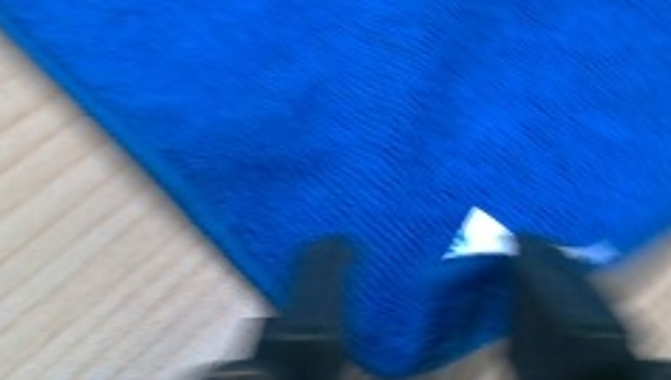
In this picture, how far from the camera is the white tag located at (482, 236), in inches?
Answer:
5.2
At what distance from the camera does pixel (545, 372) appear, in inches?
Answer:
3.1
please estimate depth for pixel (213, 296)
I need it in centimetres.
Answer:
13.4
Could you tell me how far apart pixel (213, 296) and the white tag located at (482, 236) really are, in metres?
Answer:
0.060
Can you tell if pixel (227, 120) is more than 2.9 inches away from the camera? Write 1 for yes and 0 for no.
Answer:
1
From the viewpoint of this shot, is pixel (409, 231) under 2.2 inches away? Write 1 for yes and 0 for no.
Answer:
0
